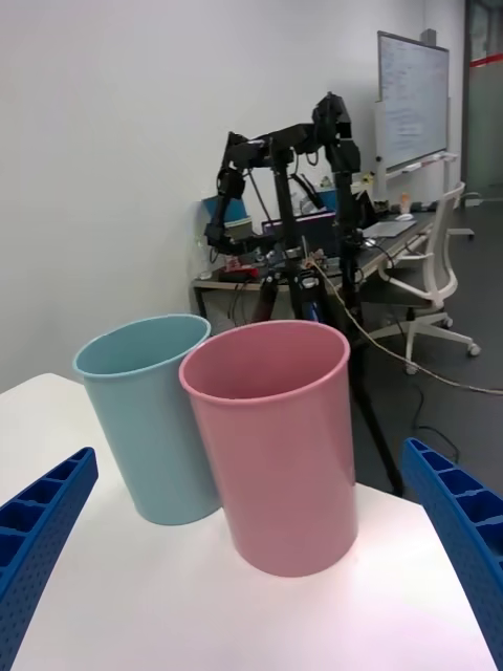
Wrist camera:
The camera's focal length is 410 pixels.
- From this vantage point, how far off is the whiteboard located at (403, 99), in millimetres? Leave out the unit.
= 3232
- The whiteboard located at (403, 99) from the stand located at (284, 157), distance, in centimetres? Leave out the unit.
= 305
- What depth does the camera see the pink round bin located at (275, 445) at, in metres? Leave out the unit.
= 0.35
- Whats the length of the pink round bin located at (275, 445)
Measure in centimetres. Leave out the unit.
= 27
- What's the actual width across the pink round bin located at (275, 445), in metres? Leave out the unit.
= 0.14
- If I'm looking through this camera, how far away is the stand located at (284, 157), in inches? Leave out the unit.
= 34
